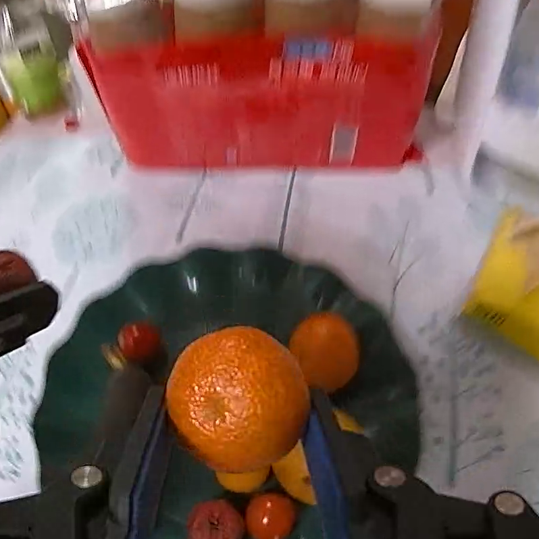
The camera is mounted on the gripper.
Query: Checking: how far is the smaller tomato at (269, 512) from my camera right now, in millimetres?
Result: 195
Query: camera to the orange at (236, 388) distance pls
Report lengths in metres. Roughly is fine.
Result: 0.10
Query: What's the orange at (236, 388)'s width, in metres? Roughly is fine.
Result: 0.04
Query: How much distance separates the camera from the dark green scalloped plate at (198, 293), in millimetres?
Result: 294
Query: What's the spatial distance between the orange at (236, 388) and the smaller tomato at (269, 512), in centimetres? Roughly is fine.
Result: 13
